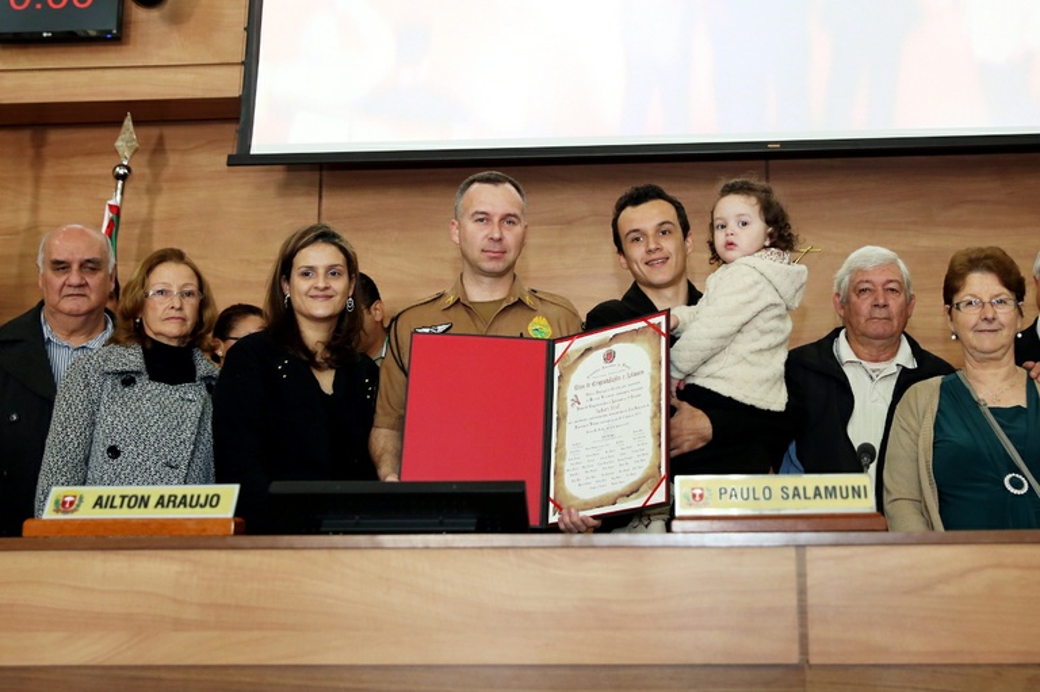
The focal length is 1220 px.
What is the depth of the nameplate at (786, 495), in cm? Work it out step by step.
Endpoints: (673, 496), (874, 494)
Actual span ≈ 33.3 cm
Span in the image = √((874 - 673)² + (496 - 494)²) = 201 px
Depth = focal length × actual span / span in the image = 1220 × 33.3 / 201 = 202.1 cm
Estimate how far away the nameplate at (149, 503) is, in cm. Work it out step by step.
Endpoints: (45, 502), (236, 501)
Actual span ≈ 33.2 cm
Span in the image = √((236 - 45)² + (502 - 501)²) = 191 px
Depth = focal length × actual span / span in the image = 1220 × 33.2 / 191 = 212.1 cm
